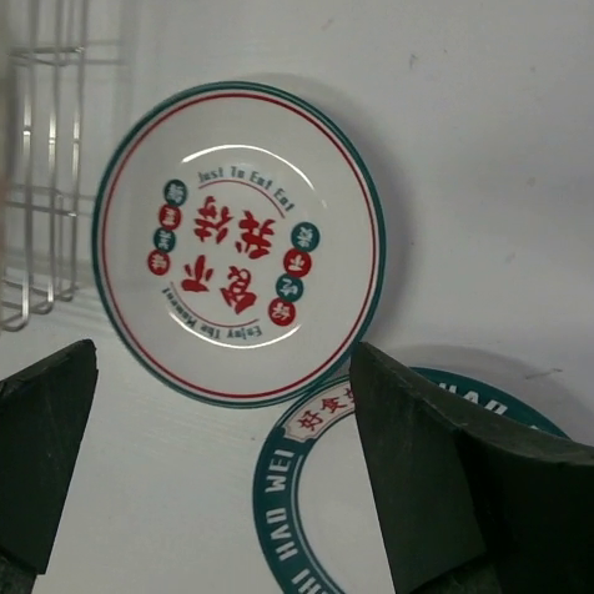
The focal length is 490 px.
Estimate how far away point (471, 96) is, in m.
0.25
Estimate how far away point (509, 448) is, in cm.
6.9
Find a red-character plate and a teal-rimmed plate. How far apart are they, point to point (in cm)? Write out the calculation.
Red-character plate: pixel (242, 238), depth: about 31.6 cm
Teal-rimmed plate: pixel (295, 494), depth: about 31.9 cm
Gap across the image: about 17.0 cm
Depth gap = 31.9 - 31.6 = 0.3 cm
Total distance = sqrt(gap across the image^2 + depth gap^2) = sqrt(17.0^2 + 0.3^2) = 17.0 cm
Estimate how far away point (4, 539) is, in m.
0.09
